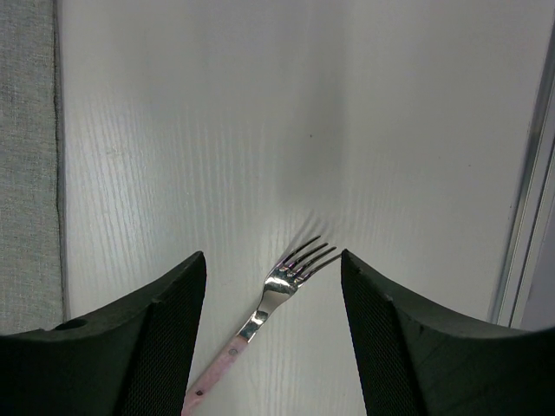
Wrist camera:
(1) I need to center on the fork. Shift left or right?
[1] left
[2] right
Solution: [2]
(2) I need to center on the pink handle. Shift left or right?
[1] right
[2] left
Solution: [2]
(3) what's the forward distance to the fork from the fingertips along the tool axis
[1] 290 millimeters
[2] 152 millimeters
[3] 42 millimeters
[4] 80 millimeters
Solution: [3]
